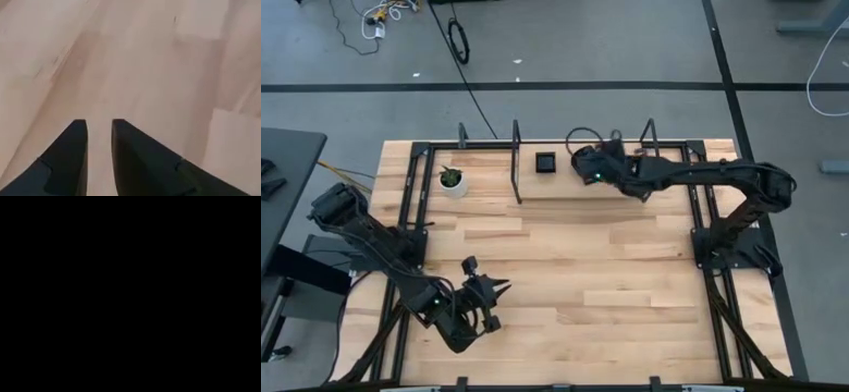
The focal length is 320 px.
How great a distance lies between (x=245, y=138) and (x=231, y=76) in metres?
0.06

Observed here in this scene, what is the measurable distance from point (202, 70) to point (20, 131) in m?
0.17

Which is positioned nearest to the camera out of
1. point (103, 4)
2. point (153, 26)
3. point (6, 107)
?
point (6, 107)

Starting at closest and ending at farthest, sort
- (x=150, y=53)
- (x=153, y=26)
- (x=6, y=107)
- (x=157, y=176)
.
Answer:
1. (x=157, y=176)
2. (x=6, y=107)
3. (x=150, y=53)
4. (x=153, y=26)

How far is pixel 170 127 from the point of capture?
0.877 feet

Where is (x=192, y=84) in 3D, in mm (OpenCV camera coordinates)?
(52, -12, 293)

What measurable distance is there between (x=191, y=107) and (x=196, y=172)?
0.688ft

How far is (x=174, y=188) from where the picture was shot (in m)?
0.07

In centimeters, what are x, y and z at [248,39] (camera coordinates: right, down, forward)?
(10.9, -5.6, 32.3)

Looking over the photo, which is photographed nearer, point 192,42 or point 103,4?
point 192,42

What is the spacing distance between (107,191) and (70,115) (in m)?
0.07

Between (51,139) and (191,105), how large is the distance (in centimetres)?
12.0

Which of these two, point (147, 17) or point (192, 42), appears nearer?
point (192, 42)

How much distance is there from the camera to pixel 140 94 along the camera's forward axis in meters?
0.29

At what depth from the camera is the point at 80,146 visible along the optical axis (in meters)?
0.08

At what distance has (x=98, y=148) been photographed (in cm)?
25.6

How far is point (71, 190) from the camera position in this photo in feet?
0.20

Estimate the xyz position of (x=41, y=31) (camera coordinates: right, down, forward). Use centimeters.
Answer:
(-9.8, -7.3, 33.8)

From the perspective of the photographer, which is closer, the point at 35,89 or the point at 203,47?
the point at 35,89

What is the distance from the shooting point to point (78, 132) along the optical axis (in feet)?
0.30

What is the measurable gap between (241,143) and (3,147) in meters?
0.19

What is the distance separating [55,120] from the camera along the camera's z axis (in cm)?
27.1

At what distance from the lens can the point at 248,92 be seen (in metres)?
0.29
